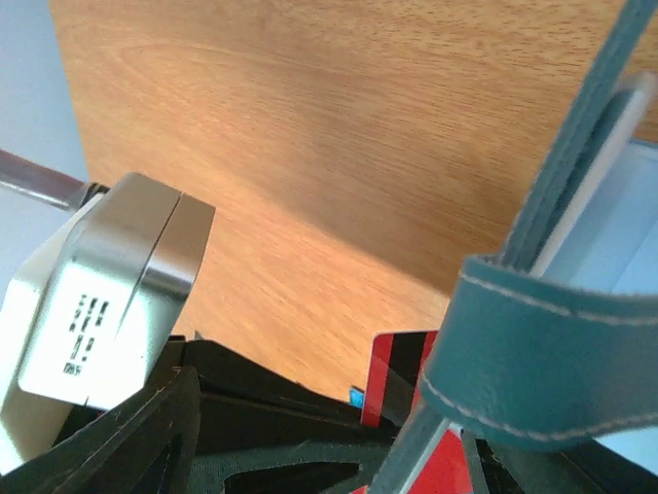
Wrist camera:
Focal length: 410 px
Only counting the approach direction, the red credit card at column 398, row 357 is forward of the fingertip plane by 0.03 metres.
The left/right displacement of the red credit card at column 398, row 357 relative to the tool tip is 0.02 metres to the right.
